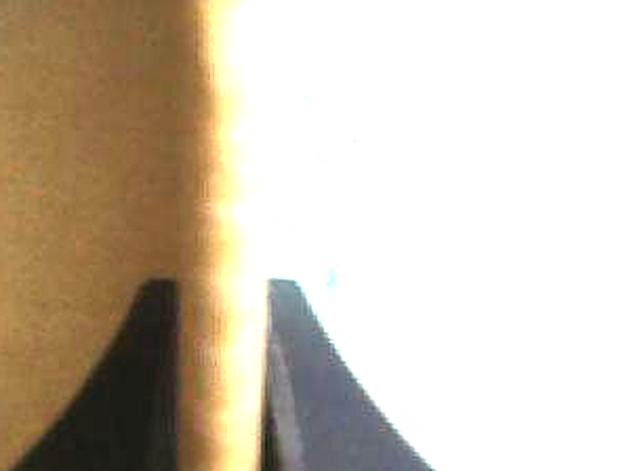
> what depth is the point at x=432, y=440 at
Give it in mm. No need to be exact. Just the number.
430
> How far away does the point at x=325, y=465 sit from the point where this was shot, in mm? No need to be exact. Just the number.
85
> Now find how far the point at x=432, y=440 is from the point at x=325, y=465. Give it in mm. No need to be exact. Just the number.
353
